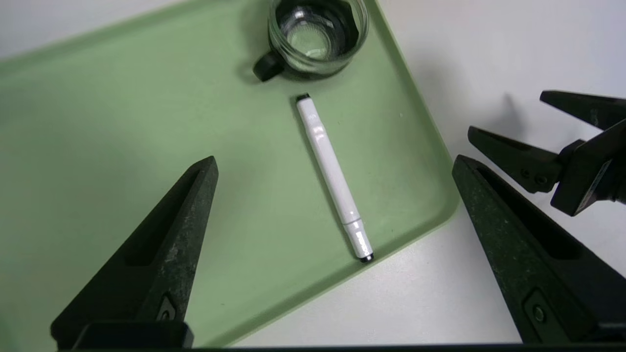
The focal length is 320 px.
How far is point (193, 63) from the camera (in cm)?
27.1
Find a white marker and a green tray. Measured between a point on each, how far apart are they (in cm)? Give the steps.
White marker: pixel (332, 176), depth ≈ 27.4 cm
Green tray: pixel (98, 122), depth ≈ 25.5 cm
Difference in the image plane ≈ 19.7 cm
Depth difference = 27.4 − 25.5 = 1.9 cm
Straight-line distance = √(difference in the image plane² + depth difference²) = √(19.7² + 1.9²) = 19.8 cm
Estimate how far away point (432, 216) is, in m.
0.30
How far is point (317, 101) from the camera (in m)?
0.29
